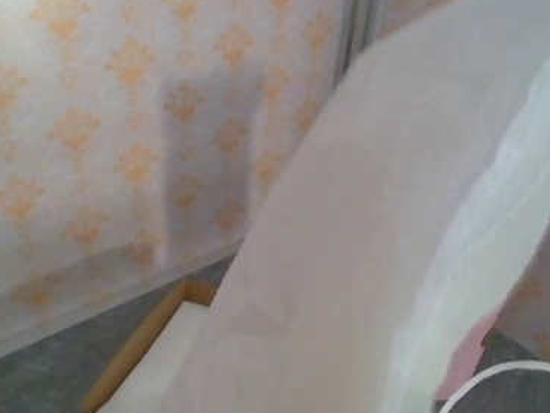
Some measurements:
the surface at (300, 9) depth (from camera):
78 centimeters
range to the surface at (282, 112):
85 centimeters
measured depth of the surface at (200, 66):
71 centimeters
